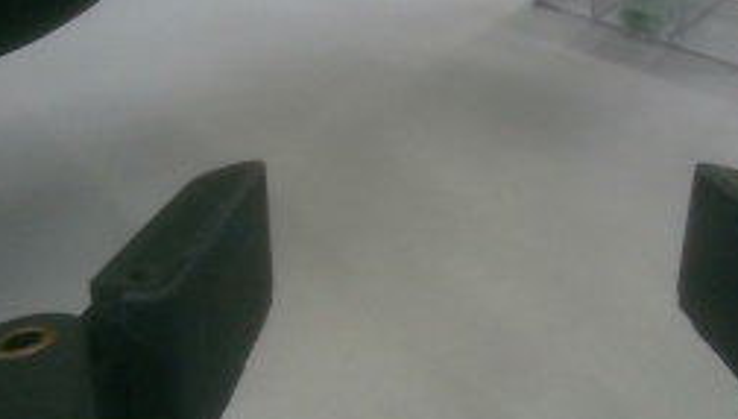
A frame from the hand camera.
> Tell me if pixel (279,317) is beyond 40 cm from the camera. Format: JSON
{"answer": false}
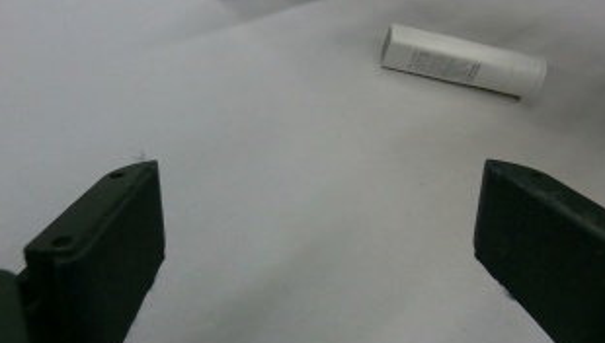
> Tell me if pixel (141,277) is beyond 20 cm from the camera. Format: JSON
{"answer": false}
